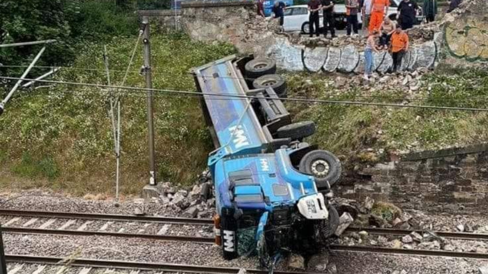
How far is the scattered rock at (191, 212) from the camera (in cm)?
1256.2
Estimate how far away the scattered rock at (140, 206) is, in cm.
1300.0
